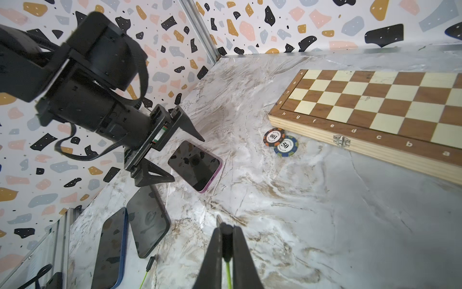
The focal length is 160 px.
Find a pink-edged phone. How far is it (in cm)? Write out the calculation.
Position in the image: (198, 166)
Edge pixels: (184, 179), (204, 149)
Apparent size = √((204 − 184)² + (179 − 149)²) = 36 px
Real size ≈ 7.3 cm
Distance = focal length × real size / apparent size = 160 × 7.3 / 36 = 32.4 cm
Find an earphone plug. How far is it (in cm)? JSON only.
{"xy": [224, 226], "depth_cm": 9.4}
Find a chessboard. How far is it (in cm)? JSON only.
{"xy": [375, 99], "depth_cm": 22.1}
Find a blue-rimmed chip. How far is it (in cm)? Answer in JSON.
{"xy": [285, 145], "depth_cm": 27.8}
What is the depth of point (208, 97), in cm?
50.1
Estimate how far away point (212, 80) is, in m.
0.552
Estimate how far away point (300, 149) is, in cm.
26.4
